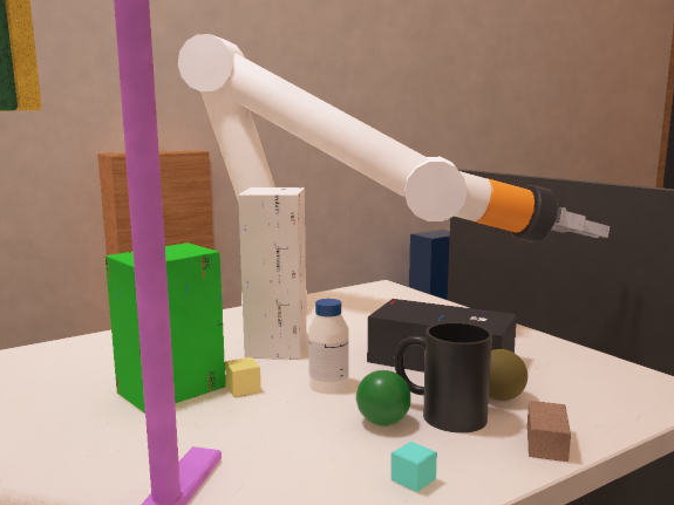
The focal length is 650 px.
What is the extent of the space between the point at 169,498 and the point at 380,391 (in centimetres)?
22.9

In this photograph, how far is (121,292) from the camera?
690 millimetres

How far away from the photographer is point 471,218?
0.917m

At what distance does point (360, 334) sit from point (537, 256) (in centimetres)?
40.4

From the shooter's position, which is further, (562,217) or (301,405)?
(562,217)

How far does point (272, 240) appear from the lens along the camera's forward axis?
0.816 m

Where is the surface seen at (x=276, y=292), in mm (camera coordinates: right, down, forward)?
(-79, 51, 830)

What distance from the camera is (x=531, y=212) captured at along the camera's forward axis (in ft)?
2.999

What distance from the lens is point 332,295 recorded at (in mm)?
1143

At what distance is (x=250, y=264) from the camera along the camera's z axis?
825 mm

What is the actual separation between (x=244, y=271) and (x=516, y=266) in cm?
58.7

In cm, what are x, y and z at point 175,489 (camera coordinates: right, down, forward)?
(-13.1, 19.2, 51.7)

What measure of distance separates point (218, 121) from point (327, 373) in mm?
442

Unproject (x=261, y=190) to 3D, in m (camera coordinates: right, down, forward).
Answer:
(-0.098, -0.081, 0.844)

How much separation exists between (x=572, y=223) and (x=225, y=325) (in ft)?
1.736

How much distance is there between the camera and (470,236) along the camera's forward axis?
129.4 centimetres

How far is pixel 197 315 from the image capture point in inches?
28.34

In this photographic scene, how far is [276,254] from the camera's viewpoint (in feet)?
2.689

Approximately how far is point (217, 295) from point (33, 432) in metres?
0.237
